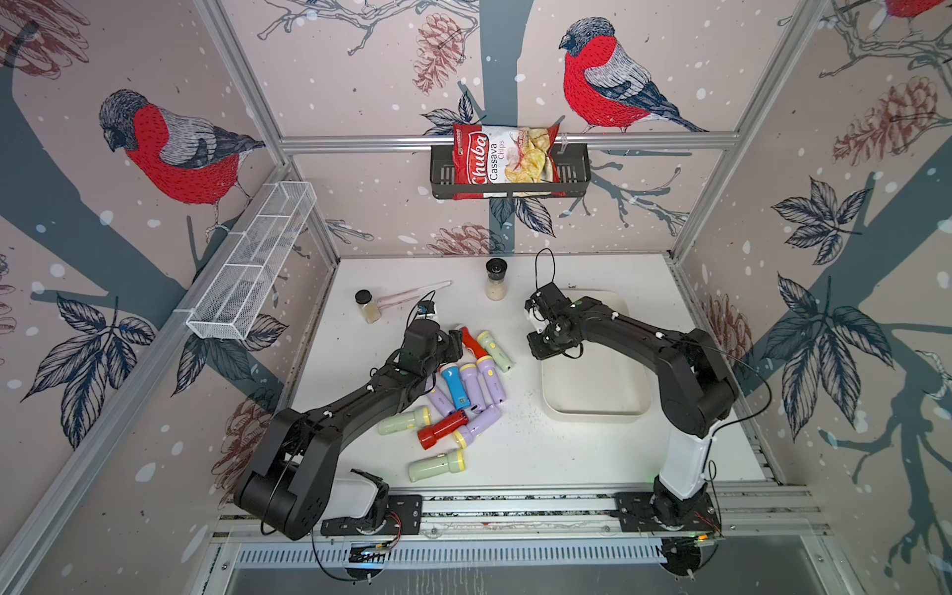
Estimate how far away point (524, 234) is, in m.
1.223
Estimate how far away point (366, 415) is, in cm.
53.6
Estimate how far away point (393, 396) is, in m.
0.597
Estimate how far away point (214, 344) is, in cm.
74.9
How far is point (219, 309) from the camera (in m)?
0.706
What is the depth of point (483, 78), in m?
0.866
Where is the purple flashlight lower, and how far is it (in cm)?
(478, 424), 83.9 cm
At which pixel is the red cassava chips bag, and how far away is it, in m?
(482, 153), 0.884 m
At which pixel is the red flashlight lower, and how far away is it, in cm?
(428, 437), 81.7 cm
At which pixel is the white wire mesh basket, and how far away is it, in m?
(260, 243), 0.836 m
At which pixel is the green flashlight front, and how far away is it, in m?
(454, 460), 0.781 m
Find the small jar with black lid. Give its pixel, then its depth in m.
(371, 310), 1.019 m
